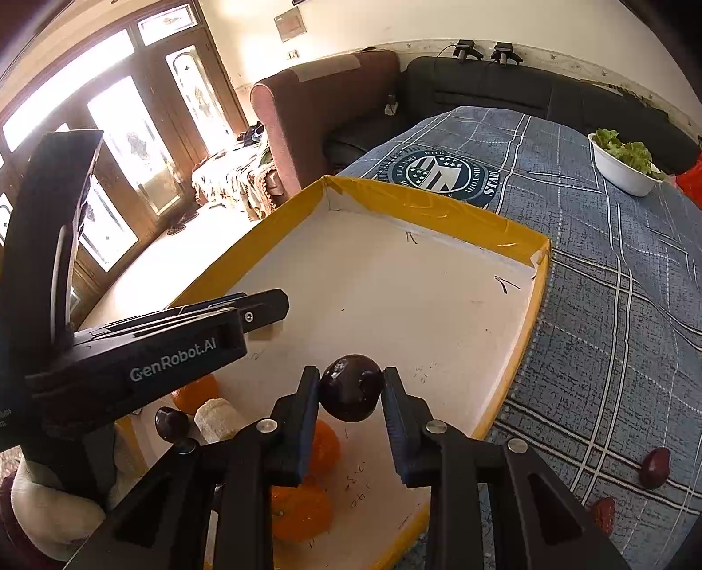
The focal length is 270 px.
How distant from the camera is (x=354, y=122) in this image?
125.4 centimetres

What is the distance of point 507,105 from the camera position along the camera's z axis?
94.3 cm

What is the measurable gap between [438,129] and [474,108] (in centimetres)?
17.0

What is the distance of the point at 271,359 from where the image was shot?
187mm

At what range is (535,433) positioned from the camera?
0.117 m

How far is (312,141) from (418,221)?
118.2cm

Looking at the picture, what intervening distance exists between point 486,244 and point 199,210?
2.824 metres

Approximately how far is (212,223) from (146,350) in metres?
2.377

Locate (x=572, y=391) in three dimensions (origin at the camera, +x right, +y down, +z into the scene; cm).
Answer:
(14.6, 6.6, 12.4)

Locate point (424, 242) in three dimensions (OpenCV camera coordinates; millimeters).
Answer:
(65, -38, 233)

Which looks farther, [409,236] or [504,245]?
[409,236]

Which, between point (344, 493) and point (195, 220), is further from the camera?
point (195, 220)

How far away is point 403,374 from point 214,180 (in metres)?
2.238

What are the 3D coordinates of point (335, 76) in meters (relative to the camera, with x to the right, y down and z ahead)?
(-0.073, -1.047, 1.066)

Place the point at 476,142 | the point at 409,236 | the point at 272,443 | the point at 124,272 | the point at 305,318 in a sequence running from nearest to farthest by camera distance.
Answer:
1. the point at 272,443
2. the point at 305,318
3. the point at 409,236
4. the point at 476,142
5. the point at 124,272

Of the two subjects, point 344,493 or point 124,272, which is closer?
point 344,493

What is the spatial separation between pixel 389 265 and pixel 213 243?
1.971 m

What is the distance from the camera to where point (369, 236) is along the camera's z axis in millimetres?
251

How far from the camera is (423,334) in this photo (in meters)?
0.177

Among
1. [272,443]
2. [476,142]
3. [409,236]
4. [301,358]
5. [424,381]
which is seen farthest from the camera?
[476,142]

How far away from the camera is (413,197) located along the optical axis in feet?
0.753

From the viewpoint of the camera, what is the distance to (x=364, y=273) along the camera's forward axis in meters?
0.223

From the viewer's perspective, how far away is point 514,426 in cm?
12.4
